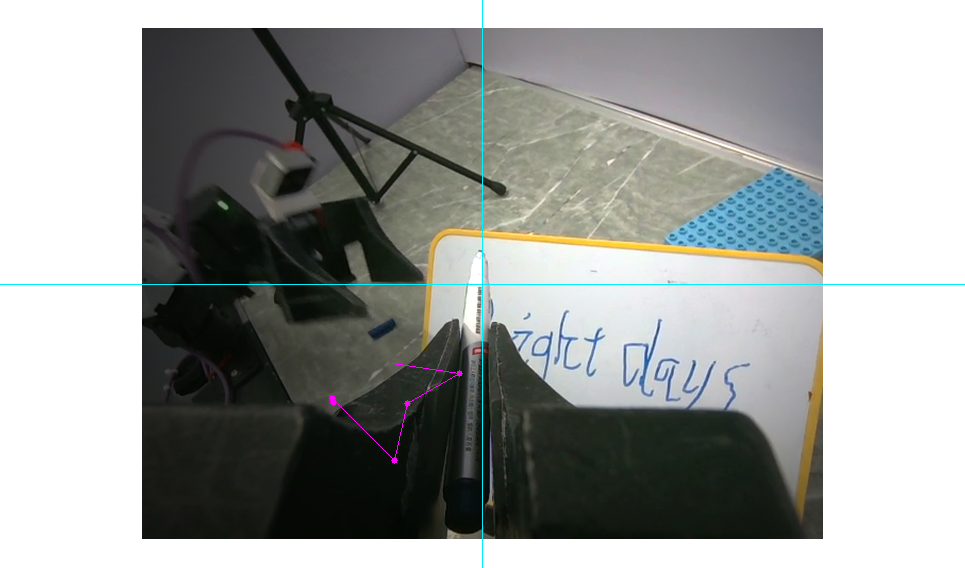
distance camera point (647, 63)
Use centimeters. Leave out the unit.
66.1

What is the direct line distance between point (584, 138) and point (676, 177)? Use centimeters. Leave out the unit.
18.7

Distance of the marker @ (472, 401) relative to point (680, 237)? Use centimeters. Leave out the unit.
51.3

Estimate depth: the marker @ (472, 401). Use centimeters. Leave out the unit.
11.2

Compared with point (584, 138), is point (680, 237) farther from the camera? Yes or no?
no

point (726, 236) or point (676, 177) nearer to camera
point (726, 236)

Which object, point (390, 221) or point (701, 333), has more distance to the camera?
point (390, 221)

